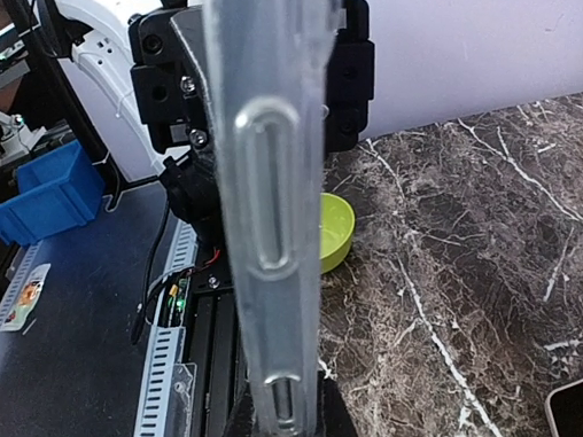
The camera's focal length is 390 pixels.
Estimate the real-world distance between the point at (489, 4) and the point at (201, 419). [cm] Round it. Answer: About 71 cm apart.
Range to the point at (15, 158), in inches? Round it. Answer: It's about 40 in away.
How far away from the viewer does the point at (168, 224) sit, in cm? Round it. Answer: I'd say 61 cm.
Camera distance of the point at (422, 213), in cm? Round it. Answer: Somewhere near 48 cm.
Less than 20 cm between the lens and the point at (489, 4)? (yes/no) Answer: No.
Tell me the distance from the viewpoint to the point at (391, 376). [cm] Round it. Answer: 35 cm.
